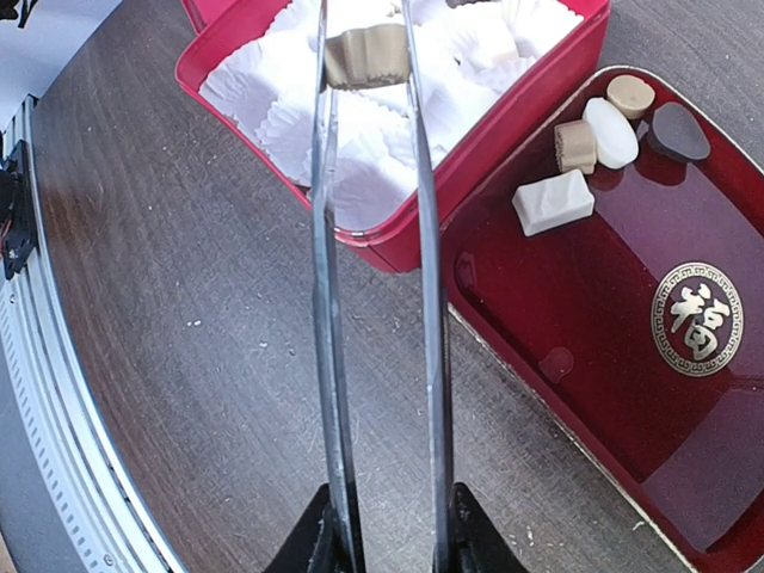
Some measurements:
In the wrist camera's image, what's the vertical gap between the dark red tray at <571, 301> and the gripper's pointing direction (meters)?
Up by 0.009 m
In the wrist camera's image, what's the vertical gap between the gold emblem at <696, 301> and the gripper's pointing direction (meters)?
Up by 0.016 m
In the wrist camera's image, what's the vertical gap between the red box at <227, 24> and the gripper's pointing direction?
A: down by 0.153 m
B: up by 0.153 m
B
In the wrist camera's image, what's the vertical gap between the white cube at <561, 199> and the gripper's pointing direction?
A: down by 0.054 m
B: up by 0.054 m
B
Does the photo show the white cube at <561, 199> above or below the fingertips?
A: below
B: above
B
